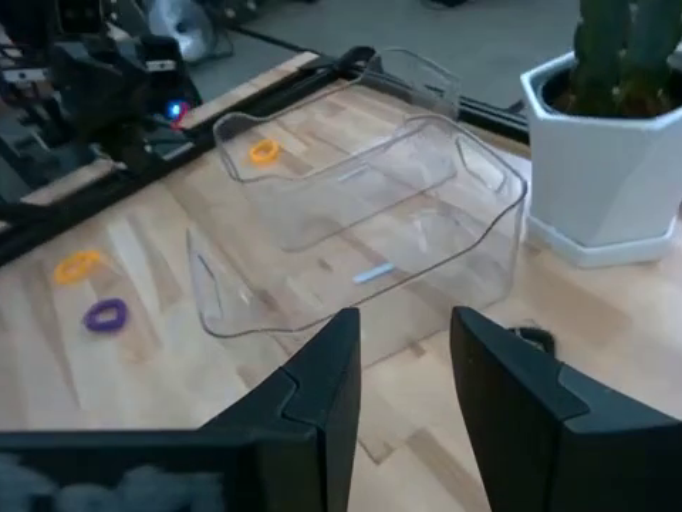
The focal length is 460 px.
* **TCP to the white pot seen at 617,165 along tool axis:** 9 in
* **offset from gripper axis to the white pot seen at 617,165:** right: 6 in; up: 0 in
